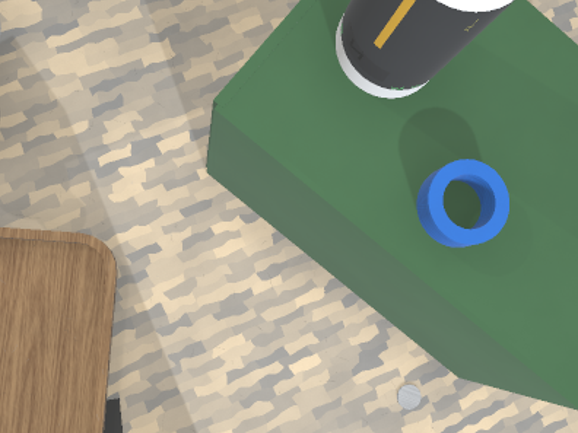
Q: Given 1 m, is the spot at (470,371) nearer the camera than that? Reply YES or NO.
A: YES.
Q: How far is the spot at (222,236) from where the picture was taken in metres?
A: 0.54 m.
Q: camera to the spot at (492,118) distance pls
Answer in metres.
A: 0.39 m.
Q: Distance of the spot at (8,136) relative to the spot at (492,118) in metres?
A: 0.38 m.
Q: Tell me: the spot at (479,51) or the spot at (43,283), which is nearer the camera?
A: The spot at (479,51).
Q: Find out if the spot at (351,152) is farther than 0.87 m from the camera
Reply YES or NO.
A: NO.
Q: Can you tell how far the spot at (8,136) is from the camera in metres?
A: 0.52 m.
